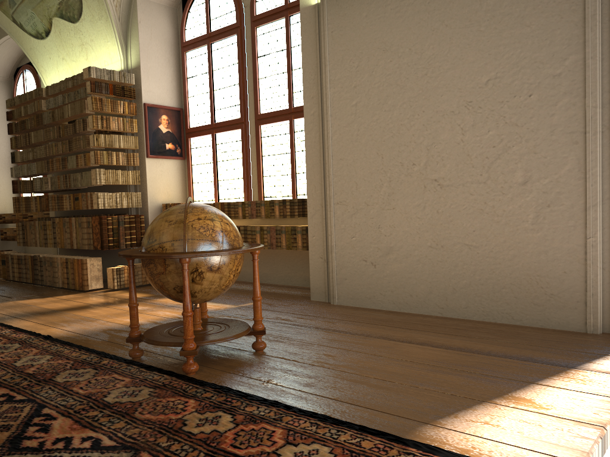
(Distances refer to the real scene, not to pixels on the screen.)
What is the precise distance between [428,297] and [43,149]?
814 centimetres

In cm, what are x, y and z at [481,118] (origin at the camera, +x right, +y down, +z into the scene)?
(186, -128, 559)

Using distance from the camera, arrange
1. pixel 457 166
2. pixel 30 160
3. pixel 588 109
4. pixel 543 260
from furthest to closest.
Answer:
pixel 30 160, pixel 457 166, pixel 543 260, pixel 588 109

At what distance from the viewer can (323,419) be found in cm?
319

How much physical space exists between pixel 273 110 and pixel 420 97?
339cm

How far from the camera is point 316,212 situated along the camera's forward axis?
7235 millimetres

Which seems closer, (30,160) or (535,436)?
(535,436)

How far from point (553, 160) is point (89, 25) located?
8.70m

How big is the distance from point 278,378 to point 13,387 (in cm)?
202

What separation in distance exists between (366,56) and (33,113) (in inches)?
292

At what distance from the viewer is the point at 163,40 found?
10.0m

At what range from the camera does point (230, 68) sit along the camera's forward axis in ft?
30.9

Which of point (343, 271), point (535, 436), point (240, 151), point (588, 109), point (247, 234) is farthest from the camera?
point (240, 151)

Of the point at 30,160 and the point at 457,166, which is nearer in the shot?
the point at 457,166

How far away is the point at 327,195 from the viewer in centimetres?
698

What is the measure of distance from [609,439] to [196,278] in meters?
3.08

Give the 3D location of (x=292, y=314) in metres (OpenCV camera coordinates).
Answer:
(-0.15, 0.93, 6.48)

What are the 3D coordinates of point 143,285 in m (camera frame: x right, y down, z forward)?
(-2.92, 0.84, 9.58)

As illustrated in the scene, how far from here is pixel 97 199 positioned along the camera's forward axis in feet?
29.7

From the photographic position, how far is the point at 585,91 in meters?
4.95

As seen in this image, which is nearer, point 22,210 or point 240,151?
point 240,151

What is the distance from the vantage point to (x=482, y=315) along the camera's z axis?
18.8 ft

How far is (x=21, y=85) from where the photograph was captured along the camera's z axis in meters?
14.9
